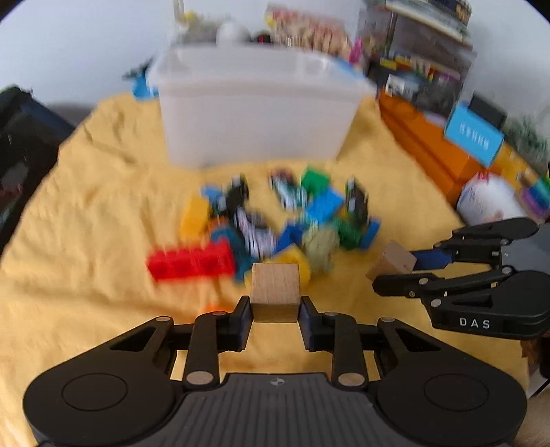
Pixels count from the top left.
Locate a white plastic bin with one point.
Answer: (x=254, y=113)
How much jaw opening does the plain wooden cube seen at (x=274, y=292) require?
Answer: around 0.03 m
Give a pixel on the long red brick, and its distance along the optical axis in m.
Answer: (x=191, y=263), 0.19 m
